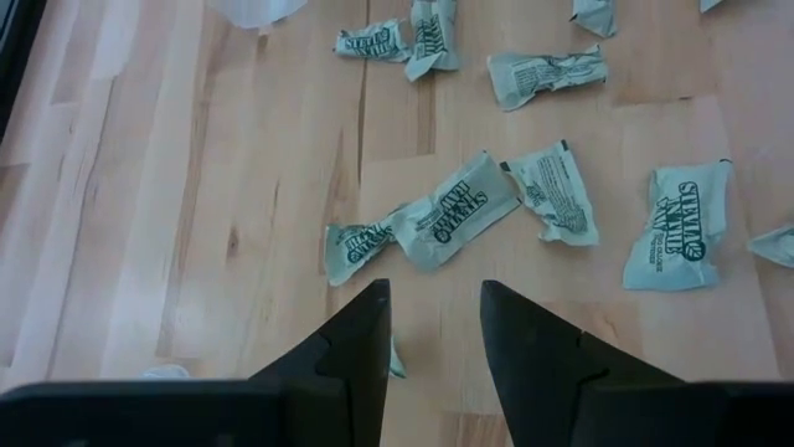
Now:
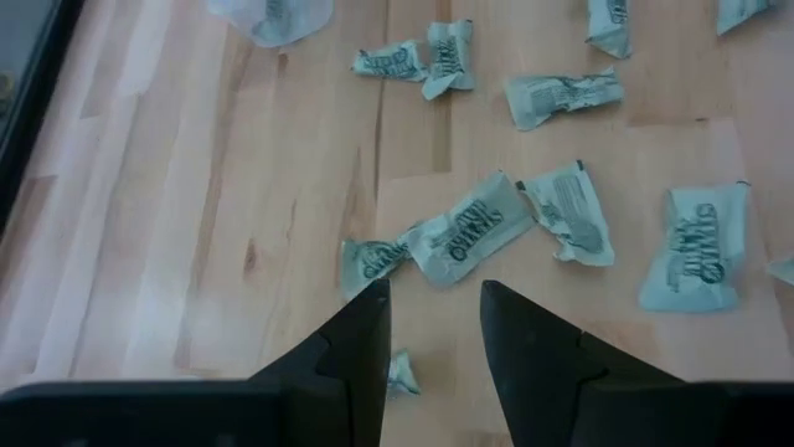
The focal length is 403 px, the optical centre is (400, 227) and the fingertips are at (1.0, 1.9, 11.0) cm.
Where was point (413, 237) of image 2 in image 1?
[397, 220]
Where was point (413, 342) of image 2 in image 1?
[398, 325]
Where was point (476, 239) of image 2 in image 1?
[461, 221]
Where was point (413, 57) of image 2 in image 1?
[396, 37]
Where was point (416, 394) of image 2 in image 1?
[402, 377]
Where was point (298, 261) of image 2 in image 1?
[281, 246]
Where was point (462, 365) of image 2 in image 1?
[446, 348]
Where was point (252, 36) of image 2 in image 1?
[230, 16]
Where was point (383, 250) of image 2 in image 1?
[367, 234]
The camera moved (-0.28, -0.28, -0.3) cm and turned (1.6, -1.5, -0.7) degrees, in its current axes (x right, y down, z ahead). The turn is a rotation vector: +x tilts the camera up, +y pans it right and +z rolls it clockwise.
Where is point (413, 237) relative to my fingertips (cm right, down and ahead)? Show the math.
In image 1: (397, 220)
Lens distortion: small
With the camera's turn undone = (397, 220) rotated by (-1.6, 1.5, 0.7) degrees = (408, 231)
Disparity in y = 231 - 237 = -6 px, too small to triangulate
Depth ≈ 20.1 cm
Right of the camera = (x - centre x) * depth / focal length = (413 - 400) * 20.1 / 403 = 0.6 cm
Down from the camera = (y - centre y) * depth / focal length = (237 - 227) * 20.1 / 403 = 0.5 cm
Offset = (right, down, depth) - fingertips = (0.6, 0.5, 20.1) - (1.0, 1.9, 11.0) = (-0.4, -1.4, 9.1) cm
Between the fingers? no
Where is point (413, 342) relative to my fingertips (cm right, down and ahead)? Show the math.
In image 1: (398, 325)
Lens distortion: small
With the camera's turn undone = (398, 325) rotated by (-1.6, 1.5, 0.7) degrees = (407, 337)
Disparity in x = 407 - 413 = -6 px, too small to triangulate
Depth ≈ 19.8 cm
Right of the camera = (x - centre x) * depth / focal length = (413 - 400) * 19.8 / 403 = 0.6 cm
Down from the camera = (y - centre y) * depth / focal length = (342 - 227) * 19.8 / 403 = 5.7 cm
Offset = (right, down, depth) - fingertips = (0.6, 5.7, 19.8) - (1.0, 1.9, 11.0) = (-0.4, 3.8, 8.8) cm
Between the fingers? no
